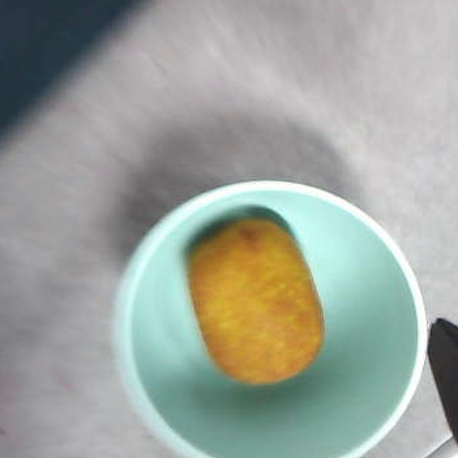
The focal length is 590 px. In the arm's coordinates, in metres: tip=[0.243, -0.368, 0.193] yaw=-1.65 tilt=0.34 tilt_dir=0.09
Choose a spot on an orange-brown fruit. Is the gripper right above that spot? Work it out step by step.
Orange-brown fruit: at (251, 283)
Spot straight below the gripper: (234, 259)
Error right in the picture ~ 0.007 m
Error up in the picture ~ -0.010 m
Picture right, in the arm's axes = (cos(yaw), sin(yaw)) = (cos(-1.65), sin(-1.65)) = (-0.079, -0.997)
Picture up, in the arm's axes = (-sin(yaw), cos(yaw)) = (0.997, -0.079)
Move = error right * picture right + error up * picture up = 0.007 * (-0.079, -0.997) + (-0.010) * (0.997, -0.079) = (-0.011, -0.006) m
New position = tip + move = (0.243, -0.368) + (-0.011, -0.006) = (0.232, -0.374) m
Distance to move = sqrt((-0.011)**2 + (-0.006)**2) = 0.013 m
Lined up (within 0.02 m)? 0.013 < 0.02, so yes
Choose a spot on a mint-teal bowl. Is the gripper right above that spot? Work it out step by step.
Mint-teal bowl: at (295, 429)
Spot straight below the gripper: (234, 259)
Error right in the picture ~ 0.026 m
Error up in the picture ~ -0.076 m
Picture right, in the arm's axes = (cos(yaw), sin(yaw)) = (cos(-1.65), sin(-1.65)) = (-0.079, -0.997)
Picture up, in the arm's axes = (-sin(yaw), cos(yaw)) = (0.997, -0.079)
Move = error right * picture right + error up * picture up = 0.026 * (-0.079, -0.997) + (-0.076) * (0.997, -0.079) = (-0.078, -0.020) m
New position = tip + move = (0.243, -0.368) + (-0.078, -0.020) = (0.165, -0.388) m
Distance to move = sqrt((-0.078)**2 + (-0.020)**2) = 0.081 m
Lined up (within 0.02 m)? 0.081 >= 0.02, so no
